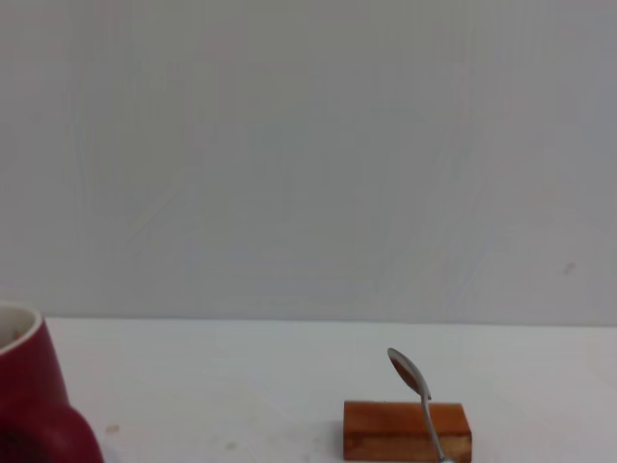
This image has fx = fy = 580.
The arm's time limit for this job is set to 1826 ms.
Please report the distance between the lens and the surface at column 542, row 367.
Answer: 37.6 cm
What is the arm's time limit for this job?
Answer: 1826 ms
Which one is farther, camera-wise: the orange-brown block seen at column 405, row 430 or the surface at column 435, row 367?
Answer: the surface at column 435, row 367
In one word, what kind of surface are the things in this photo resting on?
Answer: Table
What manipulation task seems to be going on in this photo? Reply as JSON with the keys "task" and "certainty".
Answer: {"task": "tabletop handling of household objects, possibly picking up the utensil", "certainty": "low"}
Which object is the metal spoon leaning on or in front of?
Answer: The spoon is in front of or leaning on the orange-brown block.
